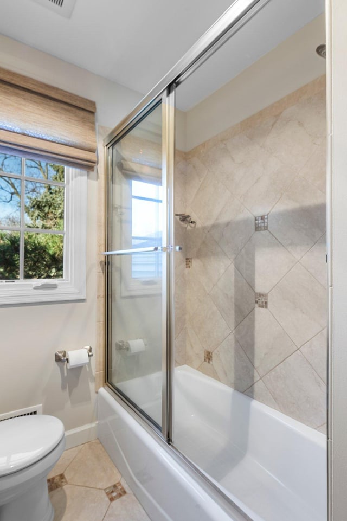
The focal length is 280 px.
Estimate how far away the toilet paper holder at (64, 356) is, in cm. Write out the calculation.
Edge pixels: (54, 357), (92, 352)
True size: about 24.3 cm
Apparent size = sqrt((92 - 54)^2 + (357 - 352)^2) = 38 px
Depth = focal length * true size / apparent size = 280 * 24.3 / 38 = 179.1 cm
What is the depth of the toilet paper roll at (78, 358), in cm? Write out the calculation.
Edge pixels: (67, 358), (89, 358)
True size: about 14.0 cm
Apparent size = 89 - 67 = 22 px
Depth = focal length * true size / apparent size = 280 * 14.0 / 22 = 178.2 cm
